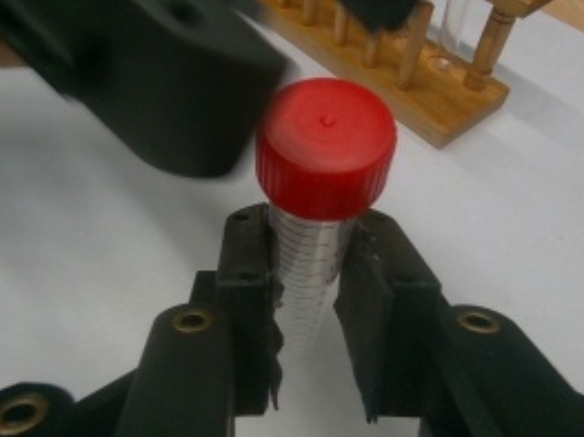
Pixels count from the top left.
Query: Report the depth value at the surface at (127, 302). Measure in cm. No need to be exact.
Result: In this image, the depth of the surface at (127, 302) is roughly 23 cm.
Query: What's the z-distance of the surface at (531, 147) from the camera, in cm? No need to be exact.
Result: The camera sees the surface at (531, 147) at a depth of 31 cm.
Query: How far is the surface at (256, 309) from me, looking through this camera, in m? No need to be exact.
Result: The z-distance from the camera to the surface at (256, 309) is 0.07 m.
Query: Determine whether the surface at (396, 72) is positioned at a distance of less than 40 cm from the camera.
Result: yes
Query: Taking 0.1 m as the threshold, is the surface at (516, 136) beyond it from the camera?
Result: yes
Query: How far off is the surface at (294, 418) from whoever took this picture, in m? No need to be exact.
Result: Along the camera's viewing axis, the surface at (294, 418) is 0.21 m out.
